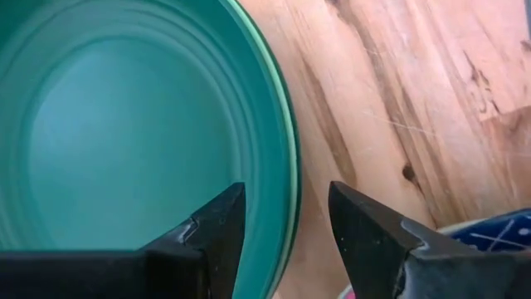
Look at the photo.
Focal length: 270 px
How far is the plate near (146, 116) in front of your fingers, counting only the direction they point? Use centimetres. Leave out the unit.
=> 8
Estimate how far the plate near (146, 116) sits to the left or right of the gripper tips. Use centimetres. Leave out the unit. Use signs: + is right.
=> -9
